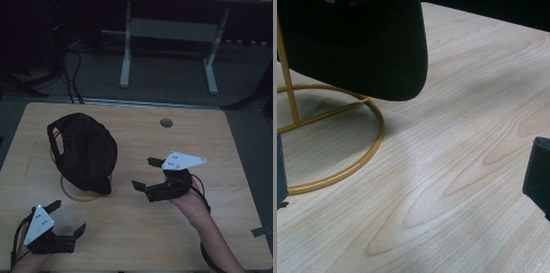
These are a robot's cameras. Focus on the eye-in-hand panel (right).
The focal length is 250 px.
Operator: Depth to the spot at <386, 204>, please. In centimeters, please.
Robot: 16.7 cm
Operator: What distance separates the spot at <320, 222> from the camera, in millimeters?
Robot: 149 mm
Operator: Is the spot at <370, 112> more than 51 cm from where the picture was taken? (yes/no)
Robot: No
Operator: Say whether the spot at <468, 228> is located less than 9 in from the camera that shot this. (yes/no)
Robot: Yes
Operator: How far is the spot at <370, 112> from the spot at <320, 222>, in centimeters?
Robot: 12.9 cm
